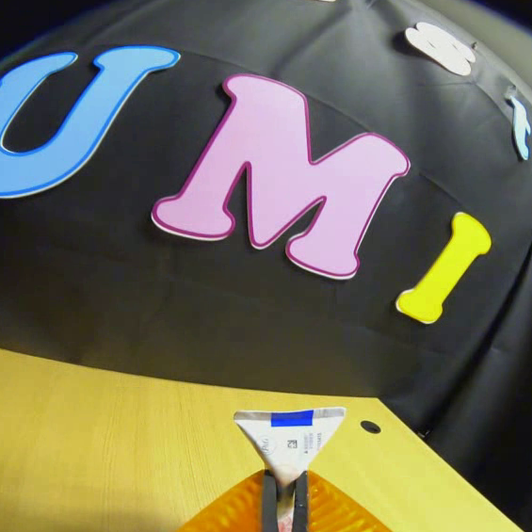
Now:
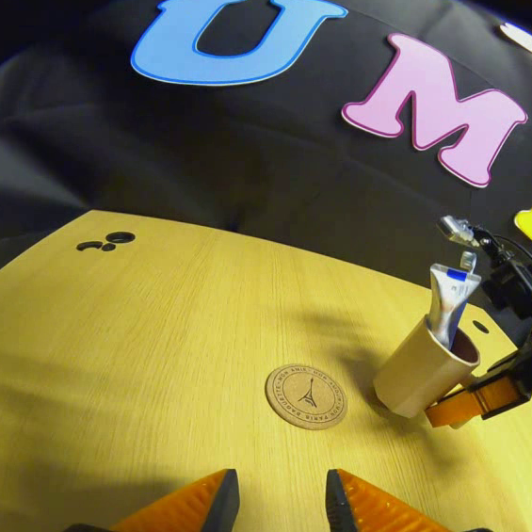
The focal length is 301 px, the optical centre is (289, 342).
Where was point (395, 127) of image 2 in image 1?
[224, 223]
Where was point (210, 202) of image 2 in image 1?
[43, 336]
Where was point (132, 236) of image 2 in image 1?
out of view
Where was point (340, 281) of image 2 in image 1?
[185, 418]
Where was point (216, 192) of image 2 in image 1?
[45, 325]
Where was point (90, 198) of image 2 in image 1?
out of view
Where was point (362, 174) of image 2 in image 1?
[193, 291]
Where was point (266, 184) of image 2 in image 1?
[89, 314]
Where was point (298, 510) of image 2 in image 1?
out of view
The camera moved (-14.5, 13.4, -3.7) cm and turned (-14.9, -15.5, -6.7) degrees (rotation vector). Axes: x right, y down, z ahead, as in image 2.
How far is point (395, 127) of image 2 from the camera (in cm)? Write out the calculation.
In image 1: (224, 223)
Lens distortion: too large to triangulate
Depth by eye ≈ 37.0 cm
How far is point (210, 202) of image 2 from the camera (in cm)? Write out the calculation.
In image 1: (43, 336)
Lens distortion: too large to triangulate
Depth by eye ≈ 50.4 cm
